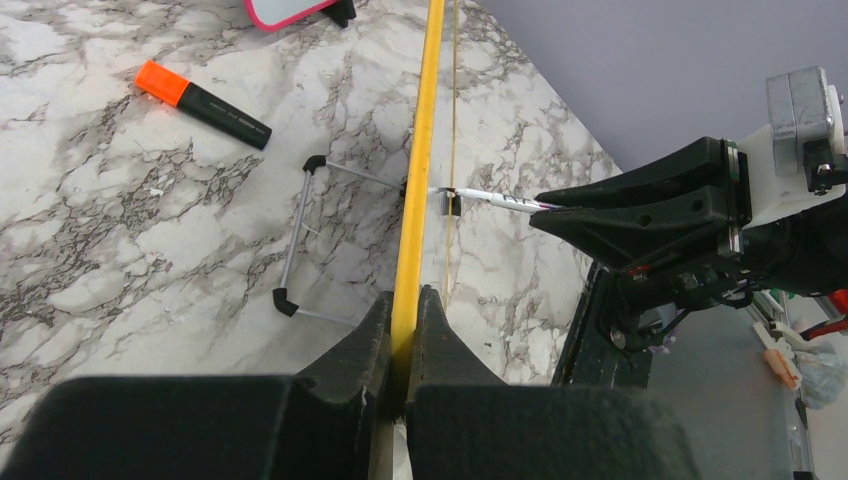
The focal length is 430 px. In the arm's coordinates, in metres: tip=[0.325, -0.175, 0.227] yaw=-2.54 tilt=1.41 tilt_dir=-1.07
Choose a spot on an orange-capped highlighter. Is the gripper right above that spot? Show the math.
Orange-capped highlighter: pixel (160, 82)
Where the gripper would land: (255, 395)
Error right in the image ≈ -0.120 m
Error up in the image ≈ 0.221 m
Image right, in the arm's axes = (cos(yaw), sin(yaw)) = (cos(-2.54), sin(-2.54)) = (-0.824, -0.566)
Image up, in the arm's axes = (-sin(yaw), cos(yaw)) = (0.566, -0.824)
Move = error right × image right + error up × image up = -0.120 × (-0.824, -0.566) + 0.221 × (0.566, -0.824) = (0.224, -0.114) m
Goal = tip + move = (0.325, -0.175) + (0.224, -0.114) = (0.549, -0.289) m
Distance to move = √(0.224² + (-0.114)²) = 0.251 m
Lined up (within 0.02 m)? 0.251 ≥ 0.02, so no
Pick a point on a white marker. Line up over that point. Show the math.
White marker: pixel (510, 202)
Where the gripper would land: (255, 395)
Error right in the image ≈ 0.130 m
Error up in the image ≈ 0.131 m
Image right, in the arm's axes = (cos(yaw), sin(yaw)) = (cos(-2.54), sin(-2.54)) = (-0.824, -0.566)
Image up, in the arm's axes = (-sin(yaw), cos(yaw)) = (0.566, -0.824)
Move = error right × image right + error up × image up = 0.130 × (-0.824, -0.566) + 0.131 × (0.566, -0.824) = (-0.033, -0.182) m
Goal = tip + move = (0.325, -0.175) + (-0.033, -0.182) = (0.292, -0.357) m
Distance to move = √((-0.033)² + (-0.182)²) = 0.185 m
Lined up already (within 0.02 m)? 0.185 ≥ 0.02, so no
